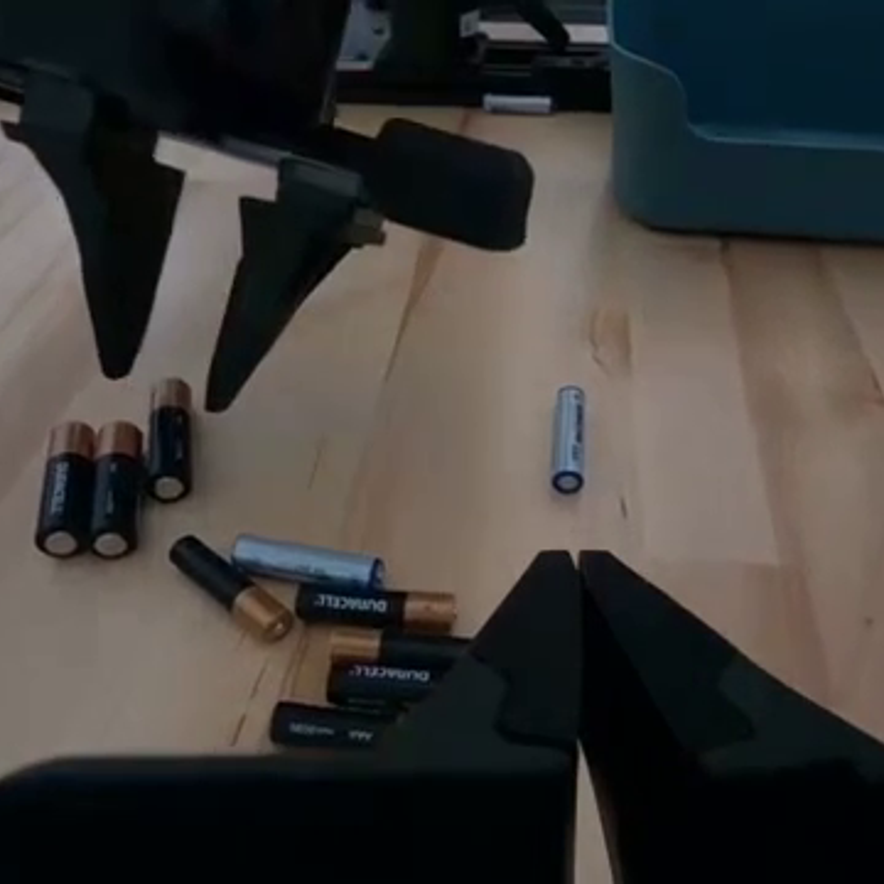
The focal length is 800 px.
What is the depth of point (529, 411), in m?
0.284
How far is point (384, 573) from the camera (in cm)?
22.8
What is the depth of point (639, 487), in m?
0.256
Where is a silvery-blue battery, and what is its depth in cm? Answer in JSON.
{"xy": [298, 563], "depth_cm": 22.2}
